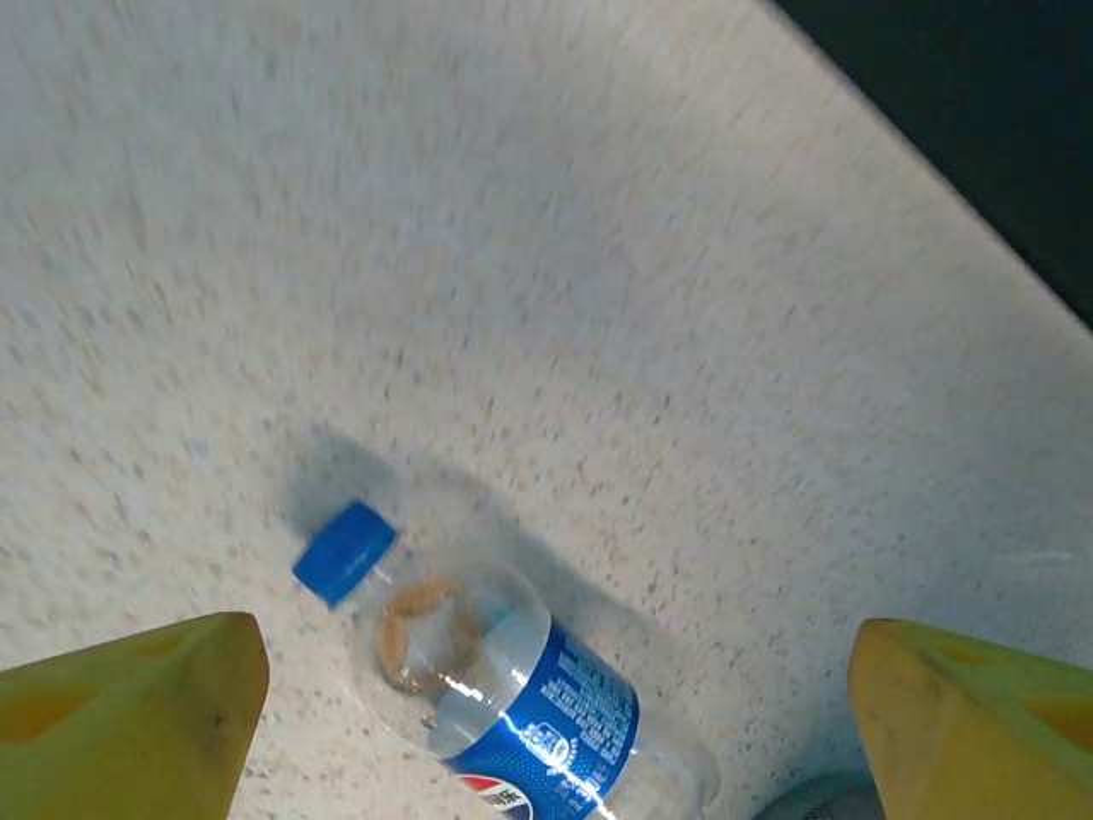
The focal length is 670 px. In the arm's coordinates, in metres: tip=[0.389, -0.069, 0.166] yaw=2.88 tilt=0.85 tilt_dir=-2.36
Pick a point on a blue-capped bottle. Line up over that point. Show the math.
Blue-capped bottle: pixel (465, 665)
Going straight down, the gripper lands at: (349, 606)
Gap right in the image ≈ 0.032 m
Gap up in the image ≈ -0.016 m
Image right, in the arm's axes = (cos(yaw), sin(yaw)) = (cos(2.88), sin(2.88)) = (-0.966, 0.259)
Image up, in the arm's axes = (-sin(yaw), cos(yaw)) = (-0.259, -0.966)
Move = gap right * image right + gap up * image up = 0.032 * (-0.966, 0.259) + (-0.016) * (-0.259, -0.966) = (-0.027, 0.024) m
New position = tip + move = (0.389, -0.069) + (-0.027, 0.024) = (0.362, -0.045) m
Distance to move = sqrt((-0.027)^2 + 0.024^2) = 0.036 m
Lined up to begin with (within 0.02 m)? 0.036 >= 0.02, so no
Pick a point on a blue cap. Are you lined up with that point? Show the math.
Blue cap: pixel (350, 545)
Going straight down, the gripper lands at: (349, 606)
Gap right in the image ≈ -0.002 m
Gap up in the image ≈ 0.018 m
Image right, in the arm's axes = (cos(yaw), sin(yaw)) = (cos(2.88), sin(2.88)) = (-0.966, 0.259)
Image up, in the arm's axes = (-sin(yaw), cos(yaw)) = (-0.259, -0.966)
Move = gap right * image right + gap up * image up = -0.002 * (-0.966, 0.259) + 0.018 * (-0.259, -0.966) = (-0.003, -0.018) m
New position = tip + move = (0.389, -0.069) + (-0.003, -0.018) = (0.386, -0.087) m
Distance to move = sqrt((-0.003)^2 + (-0.018)^2) = 0.018 m
Lined up (within 0.02 m)? 0.018 < 0.02, so yes
